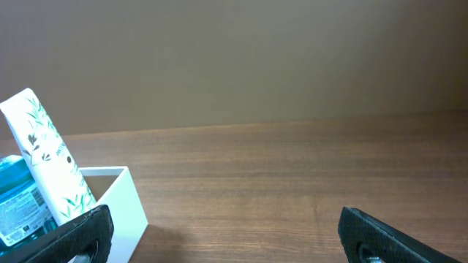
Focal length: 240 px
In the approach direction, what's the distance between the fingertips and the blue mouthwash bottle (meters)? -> 0.142 metres
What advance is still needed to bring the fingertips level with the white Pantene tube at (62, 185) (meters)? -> 0.141 metres
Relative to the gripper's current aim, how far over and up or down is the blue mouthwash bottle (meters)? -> Left: 0.252 metres; down: 0.148 metres
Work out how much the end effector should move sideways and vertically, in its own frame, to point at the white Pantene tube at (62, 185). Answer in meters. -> Left: 0.191 metres; down: 0.095 metres
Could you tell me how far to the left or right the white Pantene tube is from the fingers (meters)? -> Left: 0.191 metres
